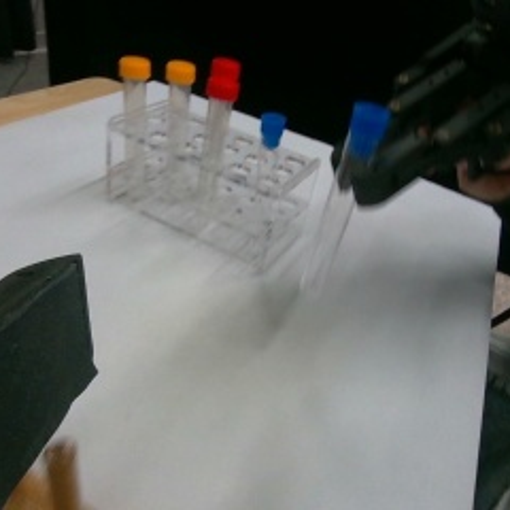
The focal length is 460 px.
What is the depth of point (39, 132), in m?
0.473
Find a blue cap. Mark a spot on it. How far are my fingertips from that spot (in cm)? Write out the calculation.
Where the fingertips would meet: pixel (311, 286), depth ≈ 11.4 cm
Blue cap: pixel (370, 120), depth ≈ 21.4 cm
Ahead = object depth − fingertip depth = 21.4 − 11.4 = 10.0 cm
Right of the fingertips ≈ 3.6 cm
Down from the fingertips ≈ -7.0 cm
Distance = √(ahead² + right² + down²) = √(10.0² + 3.6² + (-7.0)²) = 12.7 cm
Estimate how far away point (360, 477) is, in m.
0.241
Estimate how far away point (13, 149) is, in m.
0.435
